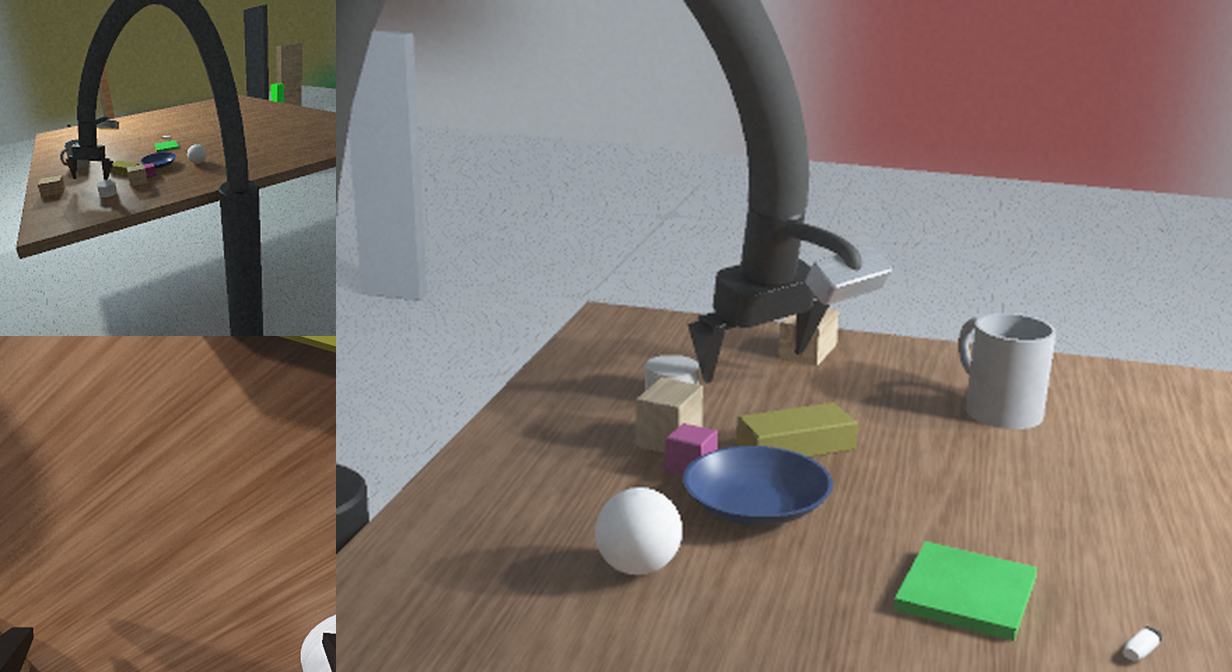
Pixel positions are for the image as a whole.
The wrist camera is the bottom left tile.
**Question:** I'm trying to tell which is farther from the camera, pixel (237, 403) or pixel (201, 555).
**Answer:** Pixel (201, 555).

**Question:** I'm trying to tell which is farther from the camera, pixel (41, 533) or pixel (144, 387).
**Answer:** Pixel (41, 533).

**Question:** I'm trying to tell which is farther from the camera, pixel (99, 464) or pixel (142, 643).
**Answer:** Pixel (142, 643).

**Question:** Where along the depth axis is pixel (139, 616), counting from the camera? (in centimetres)
**Answer:** 18.2 centimeters.

